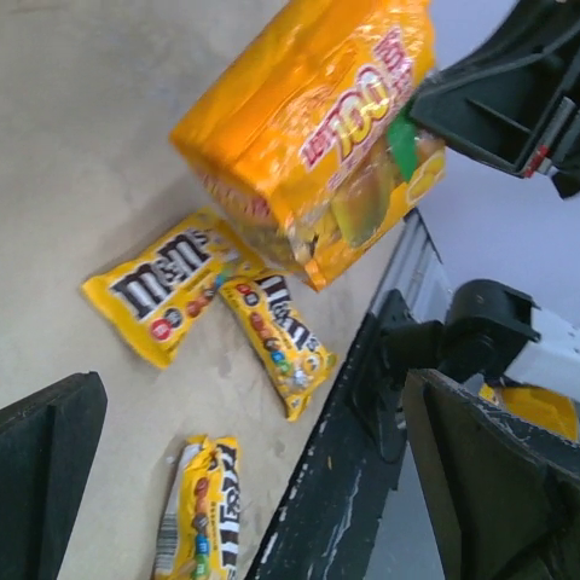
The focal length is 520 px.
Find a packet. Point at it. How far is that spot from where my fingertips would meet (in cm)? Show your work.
Where the fingertips would meet: pixel (254, 383), depth ≈ 14.8 cm
Packet: pixel (197, 538), depth ≈ 27.7 cm
Forward = object depth - fingertip depth = 27.7 - 14.8 = 12.9 cm
Right of the fingertips ≈ -3.8 cm
Down from the fingertips ≈ 10.5 cm
Total distance = √(forward² + right² + down²) = √(12.9² + (-3.8)² + 10.5²) = 17.1 cm
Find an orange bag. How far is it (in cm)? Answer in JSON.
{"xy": [314, 163], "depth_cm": 23.6}
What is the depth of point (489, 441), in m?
0.09
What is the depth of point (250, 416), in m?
0.38
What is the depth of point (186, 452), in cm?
30.3
